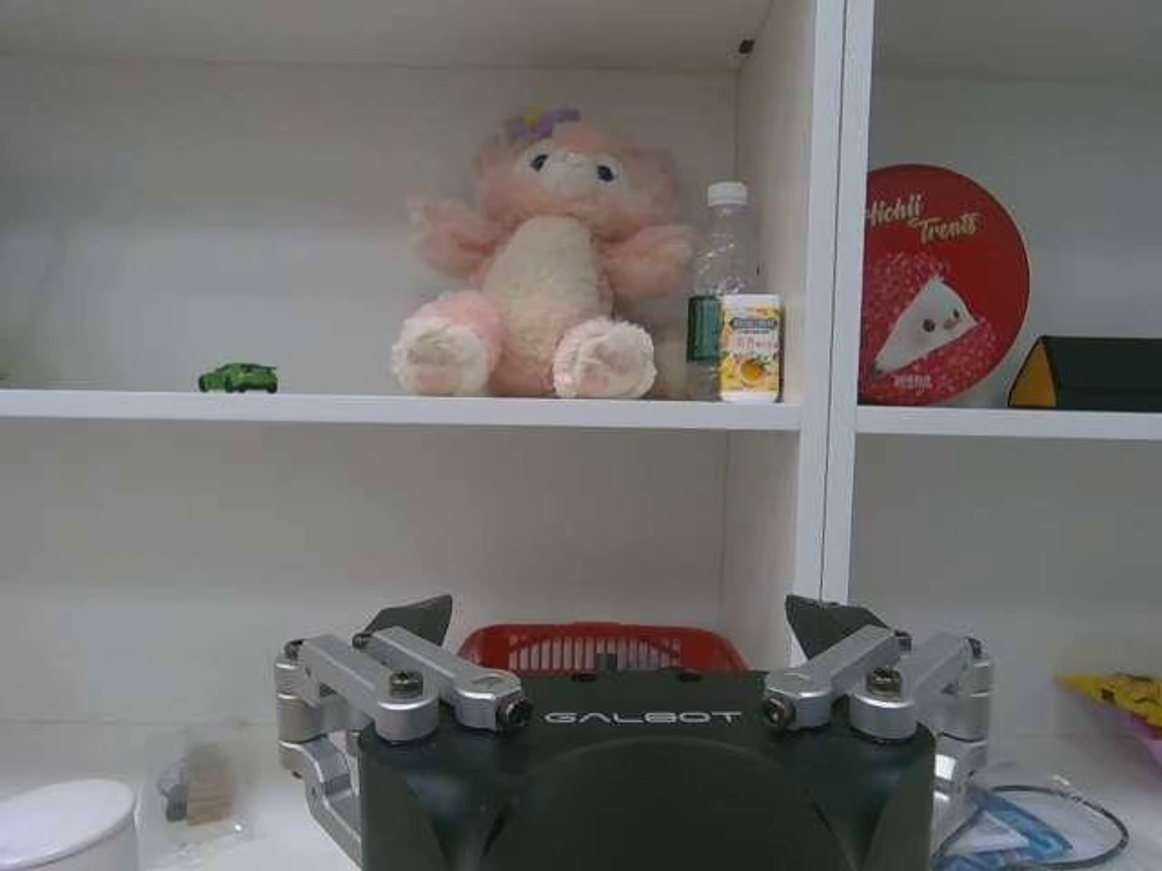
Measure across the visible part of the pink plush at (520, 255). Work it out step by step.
True size ≈ 22.4 cm
Edges: (419, 242), (681, 277)
Size in the image = sqrt((681 - 419)^2 + (277 - 242)^2) = 264 px
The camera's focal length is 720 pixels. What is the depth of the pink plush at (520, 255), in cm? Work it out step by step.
Distance from the camera = focal length * true size / size in the image = 720 * 22.4 / 264 = 61.1 cm
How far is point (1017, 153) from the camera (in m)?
0.713
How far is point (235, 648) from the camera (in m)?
0.740
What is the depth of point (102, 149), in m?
0.704
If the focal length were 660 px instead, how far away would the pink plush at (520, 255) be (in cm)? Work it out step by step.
Distance from the camera = focal length * true size / size in the image = 660 * 22.4 / 264 = 56.0 cm
